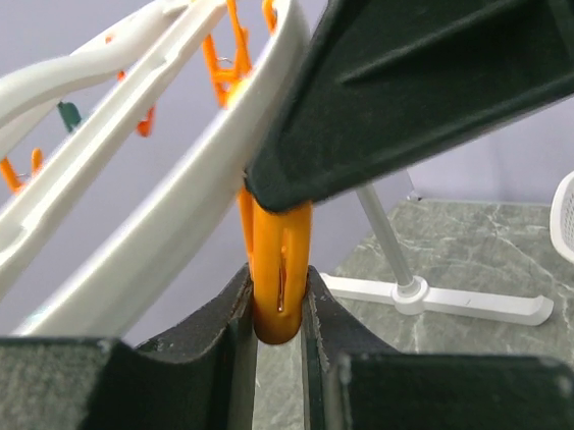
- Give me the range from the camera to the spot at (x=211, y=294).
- approximately 626 mm
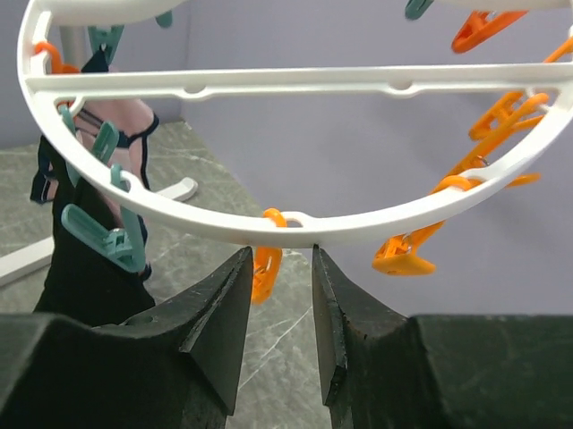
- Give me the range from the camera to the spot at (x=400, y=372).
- approximately 38 mm
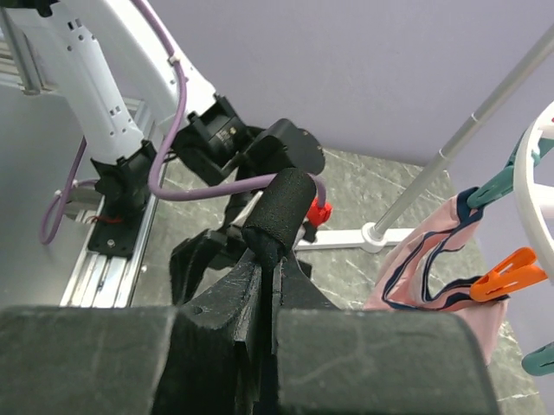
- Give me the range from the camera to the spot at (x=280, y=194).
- approximately 126 mm
